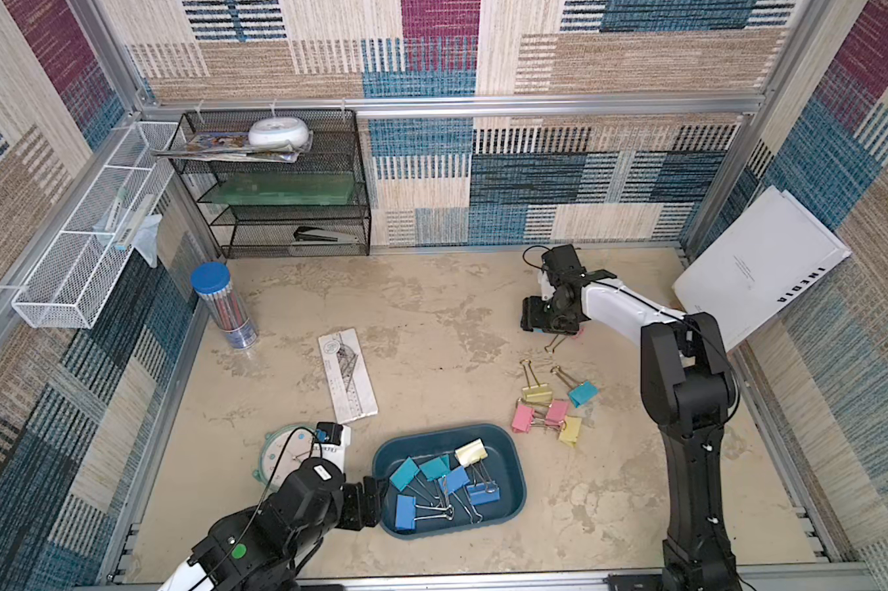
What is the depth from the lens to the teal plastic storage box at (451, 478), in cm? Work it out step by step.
Edge pixels: (444, 427), (458, 529)
Physical size ≈ 17.1 cm
Size in the image = √((458 - 444)² + (529 - 427)²) = 103 px
Focal length ≈ 500 px
Depth = focal length · physical size / size in the image = 500 · 17.1 / 103 = 83.0 cm
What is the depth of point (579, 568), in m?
0.790
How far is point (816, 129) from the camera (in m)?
0.859
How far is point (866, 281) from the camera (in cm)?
76.7
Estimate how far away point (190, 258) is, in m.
1.167
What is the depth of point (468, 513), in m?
0.830
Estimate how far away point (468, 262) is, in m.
1.205
